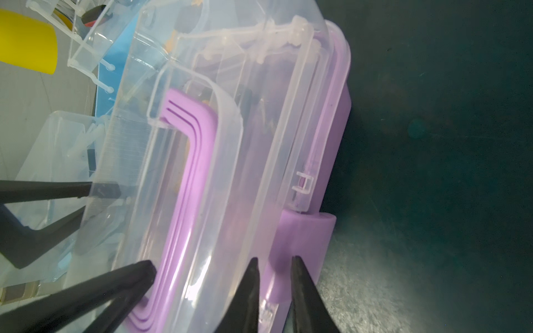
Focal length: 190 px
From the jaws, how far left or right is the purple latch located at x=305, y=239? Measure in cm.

2.2 cm right to line up with the purple latch located at x=305, y=239.

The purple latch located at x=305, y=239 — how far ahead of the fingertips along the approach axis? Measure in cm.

Looks like 2.0 cm.

